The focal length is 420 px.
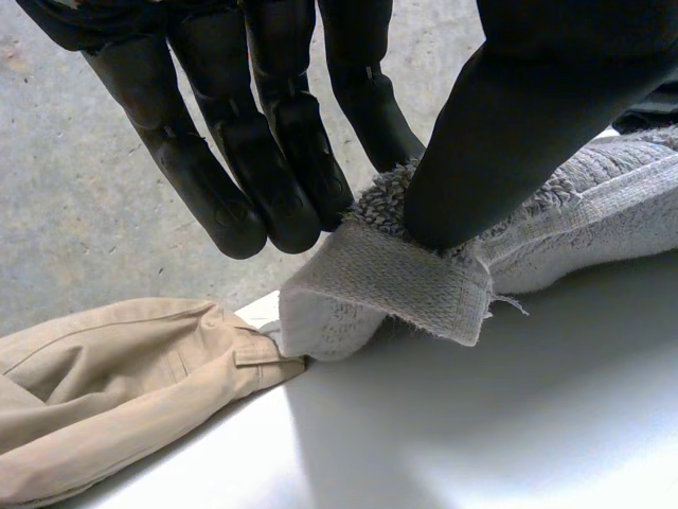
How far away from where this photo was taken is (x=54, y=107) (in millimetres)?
491

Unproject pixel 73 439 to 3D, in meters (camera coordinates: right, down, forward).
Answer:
(-0.159, 0.108, 0.245)

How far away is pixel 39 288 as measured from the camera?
0.50m

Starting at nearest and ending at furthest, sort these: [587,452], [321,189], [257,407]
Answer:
[321,189] < [587,452] < [257,407]

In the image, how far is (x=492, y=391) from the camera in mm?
234

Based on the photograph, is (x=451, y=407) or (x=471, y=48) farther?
(x=471, y=48)

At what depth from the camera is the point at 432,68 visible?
0.75 m

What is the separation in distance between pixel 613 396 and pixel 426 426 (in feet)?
0.31

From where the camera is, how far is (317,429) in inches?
9.95

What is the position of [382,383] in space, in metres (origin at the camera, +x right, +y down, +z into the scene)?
(0.028, 0.082, 0.272)

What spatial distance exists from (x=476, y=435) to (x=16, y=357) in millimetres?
320

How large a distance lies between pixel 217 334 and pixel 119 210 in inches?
10.11

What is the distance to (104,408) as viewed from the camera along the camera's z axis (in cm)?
29.1

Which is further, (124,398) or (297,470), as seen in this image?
(124,398)

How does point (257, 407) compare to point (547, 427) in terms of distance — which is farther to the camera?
point (257, 407)

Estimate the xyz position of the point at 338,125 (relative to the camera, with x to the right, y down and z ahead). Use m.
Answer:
(-0.002, -0.213, 0.668)

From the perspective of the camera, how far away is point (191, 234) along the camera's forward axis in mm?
581

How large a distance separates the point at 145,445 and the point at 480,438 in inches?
8.12

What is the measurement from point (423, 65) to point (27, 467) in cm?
75.9

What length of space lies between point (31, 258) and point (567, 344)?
56.9 cm

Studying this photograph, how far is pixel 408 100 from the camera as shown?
0.73 metres

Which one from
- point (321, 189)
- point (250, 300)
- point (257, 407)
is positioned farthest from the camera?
point (250, 300)

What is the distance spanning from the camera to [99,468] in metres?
0.25
